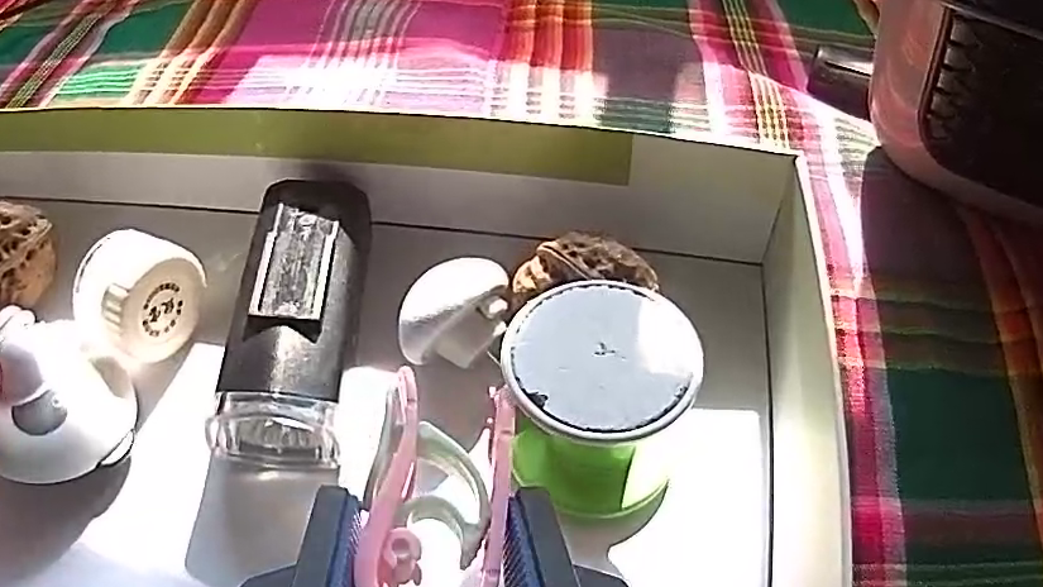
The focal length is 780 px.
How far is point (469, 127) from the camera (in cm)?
16.9
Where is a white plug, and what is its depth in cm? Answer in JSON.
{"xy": [450, 309], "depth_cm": 14.9}
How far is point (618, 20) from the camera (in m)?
0.256
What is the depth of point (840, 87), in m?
0.221
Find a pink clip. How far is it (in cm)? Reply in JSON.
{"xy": [402, 568], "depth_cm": 10.8}
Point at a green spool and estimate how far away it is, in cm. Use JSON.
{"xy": [596, 410], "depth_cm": 12.1}
